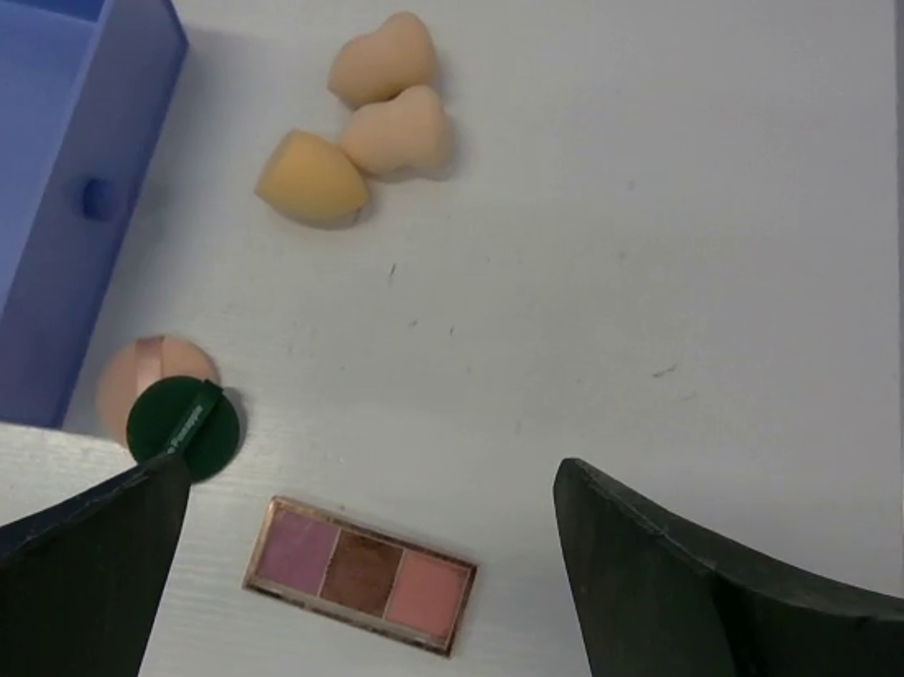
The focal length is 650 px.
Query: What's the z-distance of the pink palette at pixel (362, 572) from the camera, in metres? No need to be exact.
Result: around 0.31m
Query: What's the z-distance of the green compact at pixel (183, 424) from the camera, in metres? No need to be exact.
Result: around 0.30m
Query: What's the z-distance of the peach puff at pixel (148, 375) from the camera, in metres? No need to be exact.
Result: around 0.32m
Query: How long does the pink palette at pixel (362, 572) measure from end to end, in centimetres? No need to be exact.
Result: around 10cm
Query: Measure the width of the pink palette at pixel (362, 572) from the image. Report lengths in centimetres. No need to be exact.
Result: around 4cm
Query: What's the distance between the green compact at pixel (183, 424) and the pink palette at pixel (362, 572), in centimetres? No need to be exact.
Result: around 11cm
